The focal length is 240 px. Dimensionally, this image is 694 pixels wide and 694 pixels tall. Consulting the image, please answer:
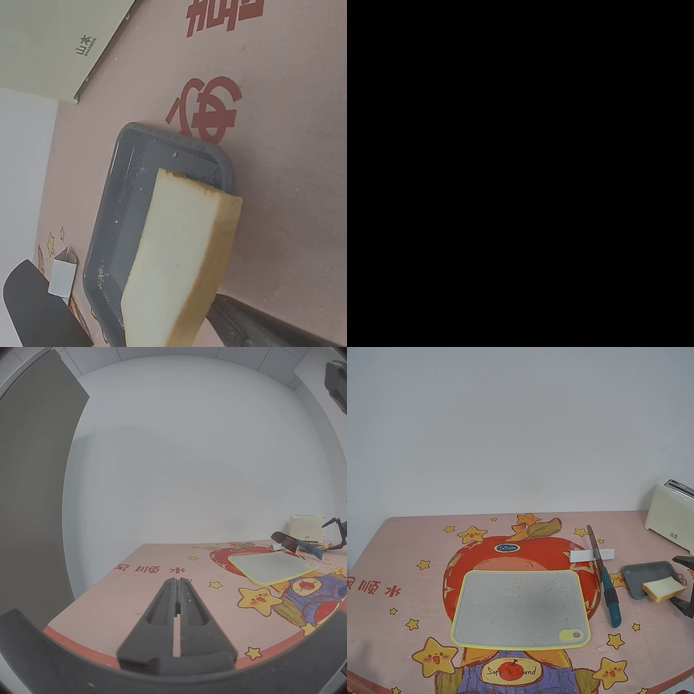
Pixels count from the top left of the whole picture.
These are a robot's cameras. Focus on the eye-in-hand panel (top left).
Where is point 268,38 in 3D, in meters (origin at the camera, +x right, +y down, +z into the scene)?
(0.050, -0.064, 0.110)

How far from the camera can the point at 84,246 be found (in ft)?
0.776

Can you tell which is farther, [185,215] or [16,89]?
[16,89]

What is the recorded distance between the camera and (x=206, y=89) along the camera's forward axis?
0.138 meters

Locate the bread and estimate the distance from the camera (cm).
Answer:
[177,270], 9.2 cm

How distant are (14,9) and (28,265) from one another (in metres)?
0.306

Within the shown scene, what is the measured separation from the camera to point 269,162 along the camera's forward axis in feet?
0.353

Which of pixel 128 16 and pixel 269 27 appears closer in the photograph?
pixel 269 27

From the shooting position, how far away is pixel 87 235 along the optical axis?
9.22 inches

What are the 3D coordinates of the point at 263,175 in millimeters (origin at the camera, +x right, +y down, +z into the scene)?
(40, 1, 109)

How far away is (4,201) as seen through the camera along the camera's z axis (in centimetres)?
37.0

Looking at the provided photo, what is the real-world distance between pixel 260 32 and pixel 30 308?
311 mm

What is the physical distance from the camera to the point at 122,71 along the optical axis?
0.216m

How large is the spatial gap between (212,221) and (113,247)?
132mm

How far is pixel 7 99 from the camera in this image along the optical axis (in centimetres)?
32.6

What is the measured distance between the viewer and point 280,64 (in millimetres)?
106

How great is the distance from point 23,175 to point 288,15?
0.440 metres

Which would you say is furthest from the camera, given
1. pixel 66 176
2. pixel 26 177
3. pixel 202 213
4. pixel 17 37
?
pixel 26 177
